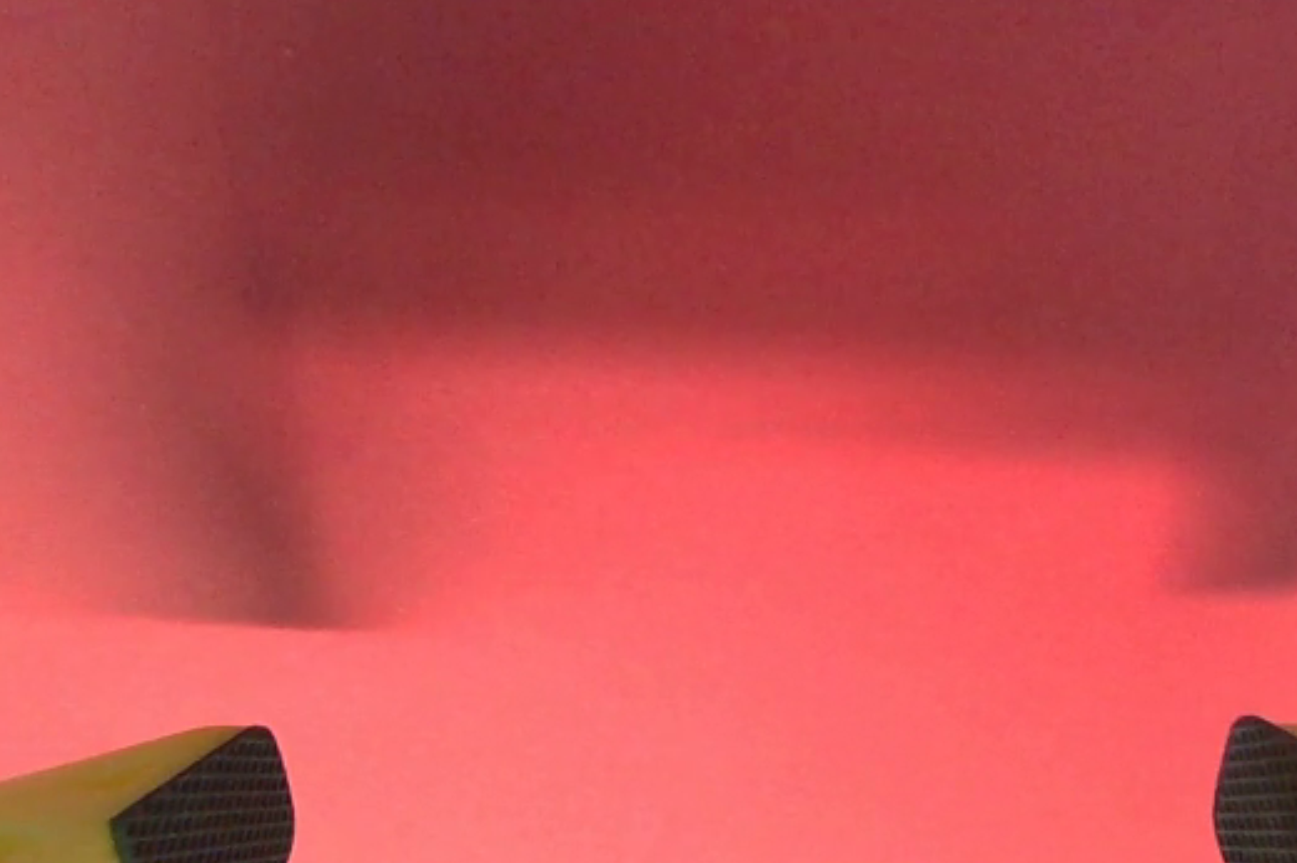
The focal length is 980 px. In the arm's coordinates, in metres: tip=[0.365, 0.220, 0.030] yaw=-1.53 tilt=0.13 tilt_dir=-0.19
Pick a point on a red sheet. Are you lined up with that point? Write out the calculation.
Red sheet: at (737, 552)
Going straight down, the gripper lands at: (747, 660)
Error right in the image: about -0.001 m
Error up in the image: about 0.014 m
Image right, in the arm's axes = (cos(yaw), sin(yaw)) = (cos(-1.53), sin(-1.53)) = (0.041, -0.999)
Image up, in the arm's axes = (-sin(yaw), cos(yaw)) = (0.999, 0.041)
Move = error right * image right + error up * image up = -0.001 * (0.041, -0.999) + 0.014 * (0.999, 0.041) = (0.014, 0.002) m
New position = tip + move = (0.365, 0.220) + (0.014, 0.002) = (0.379, 0.222) m
Length of the move = sqrt(0.014^2 + 0.002^2) = 0.014 m
Lined up (within 0.02 m)? 0.014 < 0.02, so yes
